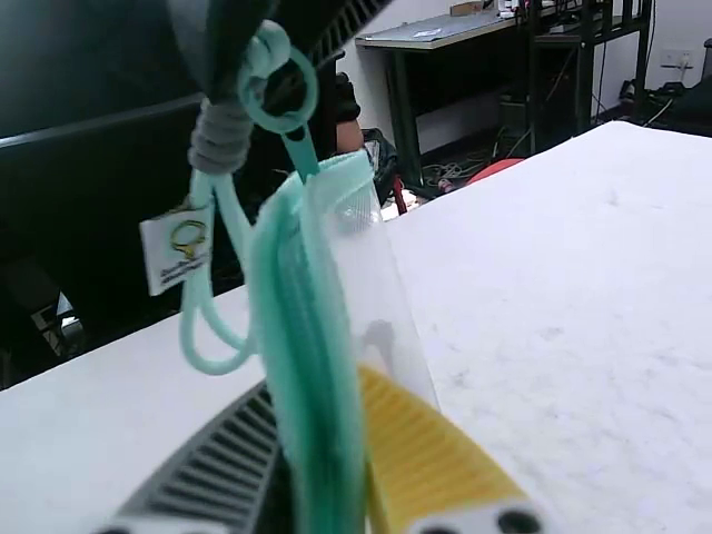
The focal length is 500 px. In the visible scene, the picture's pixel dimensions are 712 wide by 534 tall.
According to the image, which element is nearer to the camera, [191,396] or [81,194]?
[191,396]

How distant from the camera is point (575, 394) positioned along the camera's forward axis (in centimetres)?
32.4

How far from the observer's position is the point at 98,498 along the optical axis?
1.058 feet

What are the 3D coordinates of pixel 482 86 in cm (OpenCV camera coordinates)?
(64.9, -93.5, 260.4)

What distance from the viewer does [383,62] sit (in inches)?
97.56

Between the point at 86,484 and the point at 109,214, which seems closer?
the point at 86,484

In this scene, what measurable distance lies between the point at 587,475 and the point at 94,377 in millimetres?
379

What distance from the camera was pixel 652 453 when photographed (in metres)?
0.280

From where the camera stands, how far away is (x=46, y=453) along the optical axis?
36.3 cm

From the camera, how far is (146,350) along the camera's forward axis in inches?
17.42

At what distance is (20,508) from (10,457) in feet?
0.183

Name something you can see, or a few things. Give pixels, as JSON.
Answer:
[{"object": "small printed tag", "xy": [179, 253]}, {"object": "pouch", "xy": [324, 366]}]

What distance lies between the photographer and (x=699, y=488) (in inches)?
10.18

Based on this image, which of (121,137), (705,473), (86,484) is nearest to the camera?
(705,473)

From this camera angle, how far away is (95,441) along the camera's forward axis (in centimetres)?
36.4

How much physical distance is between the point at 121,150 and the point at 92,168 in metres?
0.039

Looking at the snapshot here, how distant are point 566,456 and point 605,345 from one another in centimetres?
9.9

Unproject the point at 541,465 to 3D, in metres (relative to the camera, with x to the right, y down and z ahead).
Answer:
(0.105, 0.113, 0.288)
